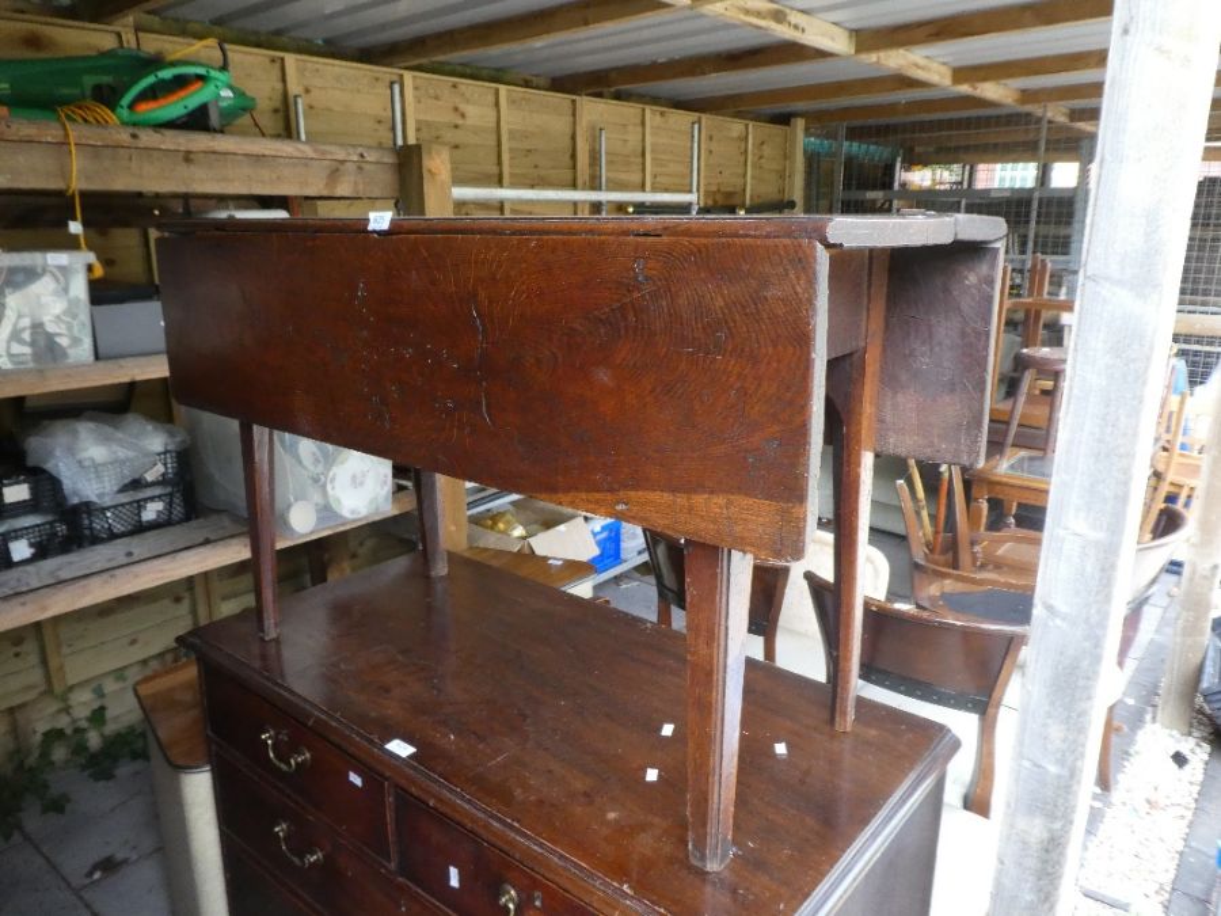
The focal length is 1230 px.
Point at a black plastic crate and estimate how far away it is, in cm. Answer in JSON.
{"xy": [133, 513], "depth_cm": 253.7}
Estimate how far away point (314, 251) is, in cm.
164.8
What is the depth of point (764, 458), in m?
1.305
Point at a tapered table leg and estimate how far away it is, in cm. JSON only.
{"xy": [715, 695], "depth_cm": 141.7}
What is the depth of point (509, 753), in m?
1.696
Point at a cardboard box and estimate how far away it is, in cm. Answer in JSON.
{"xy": [541, 532], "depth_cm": 361.3}
